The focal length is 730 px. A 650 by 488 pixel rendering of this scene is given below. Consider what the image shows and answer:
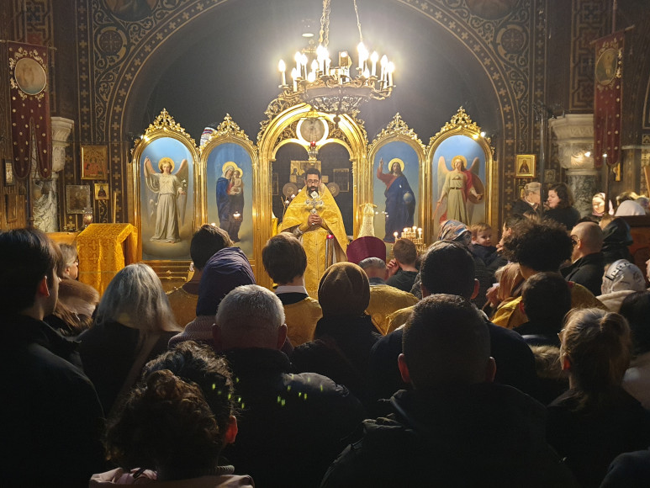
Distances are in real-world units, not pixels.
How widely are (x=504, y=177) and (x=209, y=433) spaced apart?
10107mm

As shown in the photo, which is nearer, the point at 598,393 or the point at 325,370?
the point at 598,393

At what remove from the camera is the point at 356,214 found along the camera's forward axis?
37.9ft

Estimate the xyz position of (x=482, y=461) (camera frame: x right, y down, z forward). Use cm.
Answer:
(37, 52, 175)

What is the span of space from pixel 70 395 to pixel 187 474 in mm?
443

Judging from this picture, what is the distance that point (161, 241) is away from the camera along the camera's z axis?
37.2 feet

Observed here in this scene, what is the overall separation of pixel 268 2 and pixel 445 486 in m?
10.8

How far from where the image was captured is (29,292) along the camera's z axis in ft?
6.56

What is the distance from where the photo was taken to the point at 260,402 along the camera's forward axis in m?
2.25

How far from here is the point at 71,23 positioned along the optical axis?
10.7 metres

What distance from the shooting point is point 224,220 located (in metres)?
11.5

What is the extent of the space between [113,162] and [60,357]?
9.40 m

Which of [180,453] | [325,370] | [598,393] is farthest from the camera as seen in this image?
[325,370]

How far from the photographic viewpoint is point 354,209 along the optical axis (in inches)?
458

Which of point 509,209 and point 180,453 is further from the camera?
point 509,209

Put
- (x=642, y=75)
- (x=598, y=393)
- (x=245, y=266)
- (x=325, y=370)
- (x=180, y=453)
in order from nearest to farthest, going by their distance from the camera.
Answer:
1. (x=180, y=453)
2. (x=598, y=393)
3. (x=325, y=370)
4. (x=245, y=266)
5. (x=642, y=75)

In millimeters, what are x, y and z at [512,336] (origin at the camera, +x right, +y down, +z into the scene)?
(649, 319, 2555)

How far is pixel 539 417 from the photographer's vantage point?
6.03 feet

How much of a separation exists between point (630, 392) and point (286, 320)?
160cm

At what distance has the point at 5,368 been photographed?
6.24ft

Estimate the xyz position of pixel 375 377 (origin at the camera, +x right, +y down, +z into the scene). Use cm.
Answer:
(18, 46, 256)

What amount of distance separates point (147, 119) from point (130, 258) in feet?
11.5

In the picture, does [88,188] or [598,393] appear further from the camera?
[88,188]
